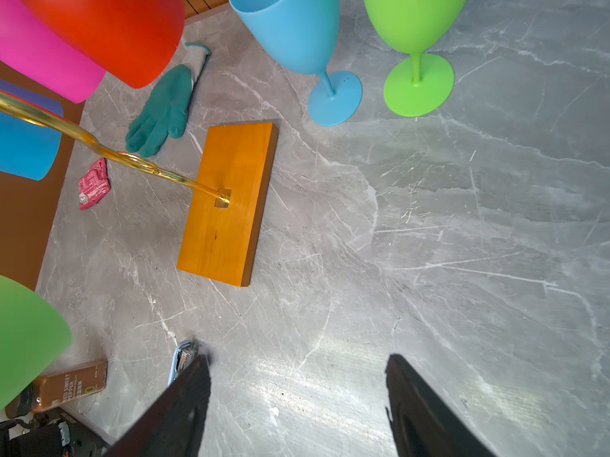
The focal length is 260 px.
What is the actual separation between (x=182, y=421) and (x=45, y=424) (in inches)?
24.76

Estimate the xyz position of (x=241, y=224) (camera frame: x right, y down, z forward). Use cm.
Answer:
(-8.6, -0.6, 34.1)

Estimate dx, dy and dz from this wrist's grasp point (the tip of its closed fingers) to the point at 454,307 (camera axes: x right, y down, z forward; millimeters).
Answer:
(146, 23, 155)

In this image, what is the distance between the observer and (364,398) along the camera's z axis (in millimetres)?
268

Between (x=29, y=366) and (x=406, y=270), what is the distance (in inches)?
12.39

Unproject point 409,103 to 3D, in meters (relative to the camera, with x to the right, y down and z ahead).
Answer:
(0.121, -0.137, 0.298)

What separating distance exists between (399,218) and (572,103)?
0.179 m

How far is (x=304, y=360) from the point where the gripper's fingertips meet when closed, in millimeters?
224

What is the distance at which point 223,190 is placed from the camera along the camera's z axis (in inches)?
14.28

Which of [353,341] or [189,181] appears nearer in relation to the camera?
[353,341]

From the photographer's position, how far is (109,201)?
0.508 meters

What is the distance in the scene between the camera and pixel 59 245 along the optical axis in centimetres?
55.6

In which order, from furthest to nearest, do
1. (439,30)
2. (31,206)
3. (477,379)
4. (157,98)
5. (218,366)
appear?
(31,206), (157,98), (218,366), (477,379), (439,30)

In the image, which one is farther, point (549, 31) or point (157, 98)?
point (157, 98)

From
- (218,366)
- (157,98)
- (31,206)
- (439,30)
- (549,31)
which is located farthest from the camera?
(31,206)

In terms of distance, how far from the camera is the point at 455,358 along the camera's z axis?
244mm

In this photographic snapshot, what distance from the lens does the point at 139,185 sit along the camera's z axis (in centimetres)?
47.6

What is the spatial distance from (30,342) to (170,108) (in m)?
0.399

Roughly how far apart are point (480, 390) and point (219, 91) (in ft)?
1.659

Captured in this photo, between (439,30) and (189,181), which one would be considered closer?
(439,30)

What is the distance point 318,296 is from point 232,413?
177mm

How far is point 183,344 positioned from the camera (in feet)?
1.142

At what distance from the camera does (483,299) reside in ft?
0.797

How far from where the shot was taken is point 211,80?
17.58 inches

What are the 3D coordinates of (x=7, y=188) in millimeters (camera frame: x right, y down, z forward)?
(-658, -83, 544)

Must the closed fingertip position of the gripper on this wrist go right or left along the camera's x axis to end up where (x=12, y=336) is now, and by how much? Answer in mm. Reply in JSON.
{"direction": "left", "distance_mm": 193}

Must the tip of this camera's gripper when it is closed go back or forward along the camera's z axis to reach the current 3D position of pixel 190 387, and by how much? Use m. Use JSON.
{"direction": "back", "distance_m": 0.017}
